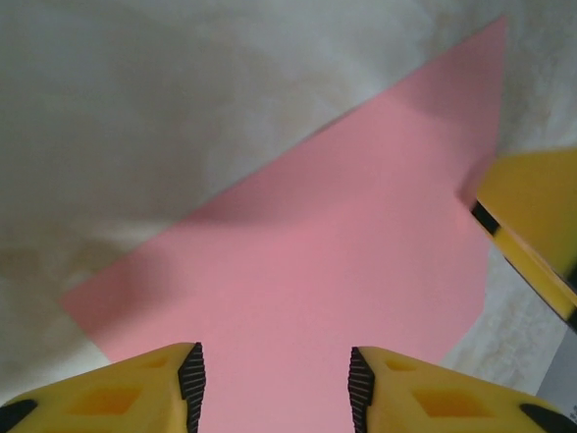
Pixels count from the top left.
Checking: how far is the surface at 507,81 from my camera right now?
Looks like 18.9cm.

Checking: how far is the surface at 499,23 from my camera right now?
Looks like 16.7cm.

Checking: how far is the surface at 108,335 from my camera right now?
Looks like 9.6cm.

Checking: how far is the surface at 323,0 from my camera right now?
Looks like 10.6cm.

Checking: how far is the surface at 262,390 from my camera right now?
Looks like 14.5cm.

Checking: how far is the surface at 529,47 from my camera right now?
Looks like 19.1cm.

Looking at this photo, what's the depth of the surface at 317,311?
It's about 15.1cm away.

